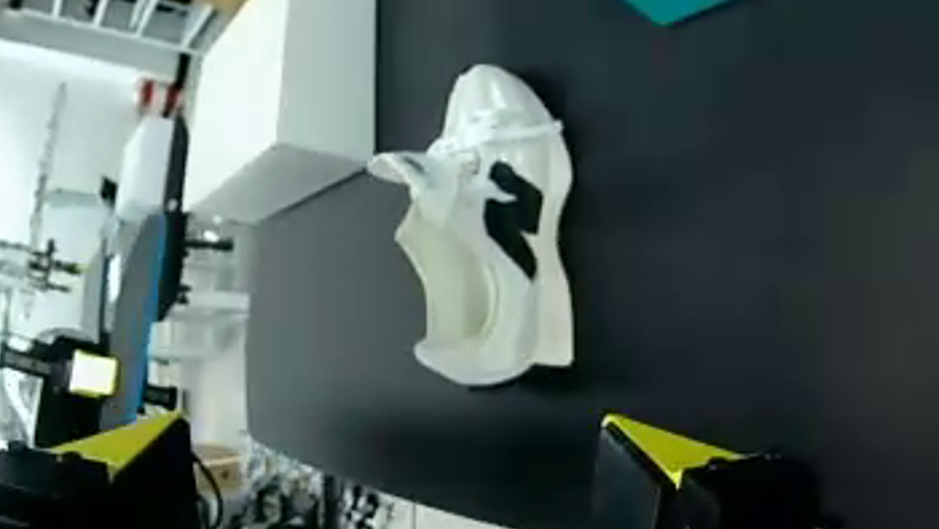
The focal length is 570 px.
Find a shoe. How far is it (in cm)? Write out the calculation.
Pixel: (492, 181)
Endpoints: (401, 246), (563, 206)
Span in pixels = √((563 − 401)² + (246 − 206)²) = 167 px
Real span ≈ 13.9 cm
Depth = focal length × real span / span in pixels = 570 × 13.9 / 167 = 47.4 cm
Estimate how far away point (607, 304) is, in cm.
42.1
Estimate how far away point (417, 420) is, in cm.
58.3
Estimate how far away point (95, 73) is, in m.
4.33
